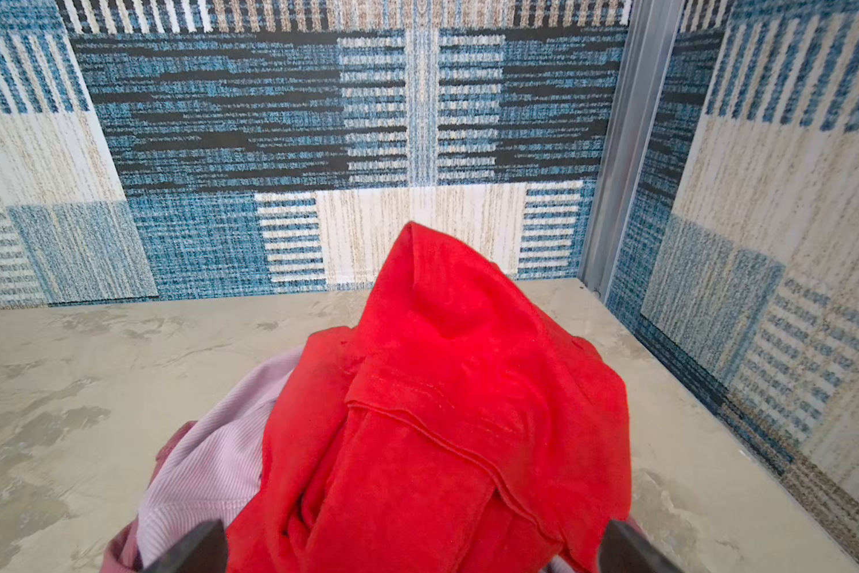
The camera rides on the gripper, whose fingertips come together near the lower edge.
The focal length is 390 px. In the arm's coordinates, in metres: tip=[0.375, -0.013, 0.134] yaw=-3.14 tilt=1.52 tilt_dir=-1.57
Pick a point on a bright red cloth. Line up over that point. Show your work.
Bright red cloth: at (434, 435)
Where the gripper would land: below the picture
Offset right in the picture ~ 0.008 m
Offset up in the picture ~ 0.043 m
Picture right, in the arm's axes = (cos(yaw), sin(yaw)) = (cos(-3.14), sin(-3.14)) = (-1.000, -0.002)
Picture up, in the arm's axes = (-sin(yaw), cos(yaw)) = (0.002, -1.000)
Move = offset right * picture right + offset up * picture up = 0.008 * (-1.000, -0.002) + 0.043 * (0.002, -1.000) = (-0.008, -0.043) m
Goal = tip + move = (0.375, -0.013) + (-0.008, -0.043) = (0.367, -0.056) m
Length of the move = sqrt((-0.008)**2 + (-0.043)**2) = 0.044 m
Lined up already (within 0.02 m)? 0.044 >= 0.02, so no
